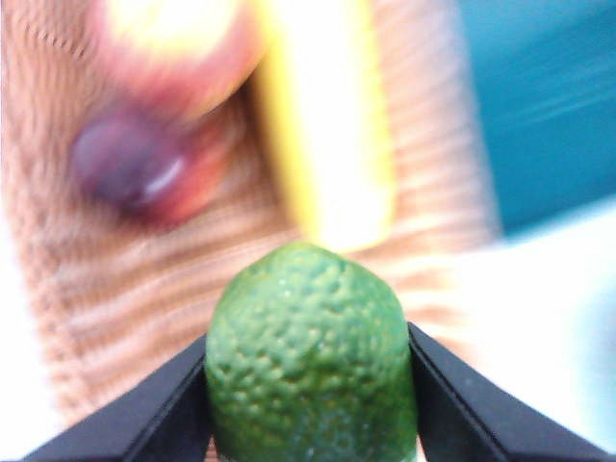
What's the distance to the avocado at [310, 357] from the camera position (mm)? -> I'd say 86 mm.
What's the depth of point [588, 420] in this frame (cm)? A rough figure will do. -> Depth: 29 cm.
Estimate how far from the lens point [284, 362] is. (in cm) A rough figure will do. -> Approximately 9 cm.
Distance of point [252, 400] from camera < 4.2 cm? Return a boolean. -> false
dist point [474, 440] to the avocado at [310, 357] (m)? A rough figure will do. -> Somewhere around 0.03 m.
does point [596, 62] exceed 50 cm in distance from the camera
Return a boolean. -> false
